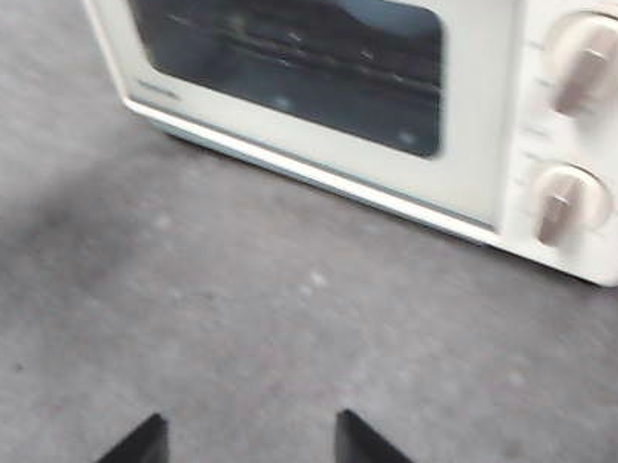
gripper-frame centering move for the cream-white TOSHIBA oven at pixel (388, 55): 70 millimetres right, 46 millimetres up
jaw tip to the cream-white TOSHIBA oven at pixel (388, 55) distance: 273 millimetres
